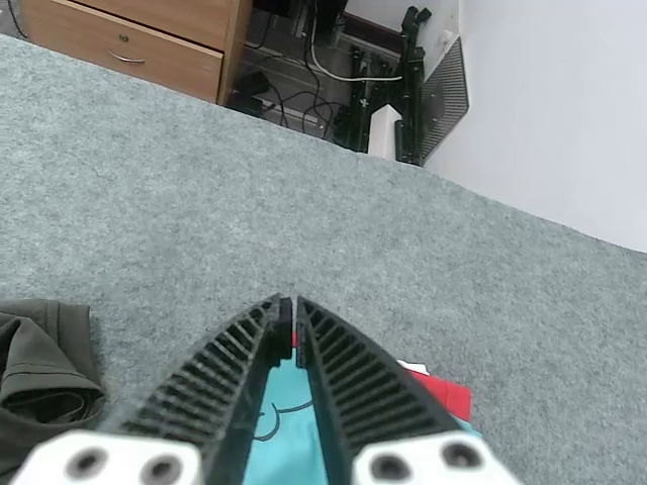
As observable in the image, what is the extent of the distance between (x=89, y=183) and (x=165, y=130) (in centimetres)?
7.9

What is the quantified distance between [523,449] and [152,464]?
36.9 cm

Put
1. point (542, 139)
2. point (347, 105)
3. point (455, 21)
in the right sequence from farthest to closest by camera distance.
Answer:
point (347, 105), point (455, 21), point (542, 139)

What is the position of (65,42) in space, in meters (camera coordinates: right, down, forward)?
(-0.586, -0.452, 1.066)

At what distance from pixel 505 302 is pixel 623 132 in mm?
374

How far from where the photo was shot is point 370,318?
37.5 cm

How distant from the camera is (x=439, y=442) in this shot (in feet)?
0.248

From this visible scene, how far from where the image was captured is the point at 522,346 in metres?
0.405

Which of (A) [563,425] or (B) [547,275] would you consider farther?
(B) [547,275]

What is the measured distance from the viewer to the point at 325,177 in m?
0.426

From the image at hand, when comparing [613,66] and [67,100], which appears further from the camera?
[613,66]

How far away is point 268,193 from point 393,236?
12.0cm

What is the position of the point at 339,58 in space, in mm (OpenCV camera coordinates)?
(67, -576, 1473)

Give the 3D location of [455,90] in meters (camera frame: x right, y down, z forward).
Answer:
(0.329, -0.354, 1.105)

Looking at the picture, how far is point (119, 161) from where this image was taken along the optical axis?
0.377 metres

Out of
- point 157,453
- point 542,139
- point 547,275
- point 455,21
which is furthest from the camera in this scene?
point 455,21

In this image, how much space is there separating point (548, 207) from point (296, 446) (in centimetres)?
59.3

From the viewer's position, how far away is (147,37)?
1040 millimetres

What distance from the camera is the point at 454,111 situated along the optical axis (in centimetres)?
108.6

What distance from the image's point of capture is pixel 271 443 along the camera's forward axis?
11.85 inches

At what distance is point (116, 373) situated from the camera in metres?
0.308

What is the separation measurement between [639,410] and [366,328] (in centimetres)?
26.4

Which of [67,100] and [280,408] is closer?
[280,408]
